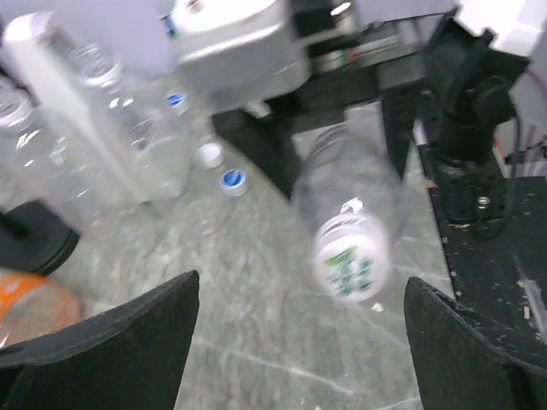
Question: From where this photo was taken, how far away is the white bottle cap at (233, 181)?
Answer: 456mm.

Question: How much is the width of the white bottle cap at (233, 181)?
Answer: 32mm.

